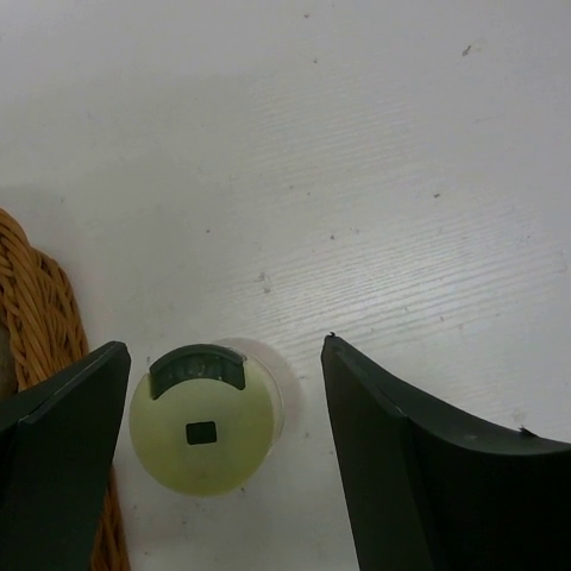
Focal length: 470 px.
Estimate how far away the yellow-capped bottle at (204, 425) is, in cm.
14.9
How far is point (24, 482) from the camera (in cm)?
7.8
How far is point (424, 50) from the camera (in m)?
0.27
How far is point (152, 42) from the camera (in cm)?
29.5
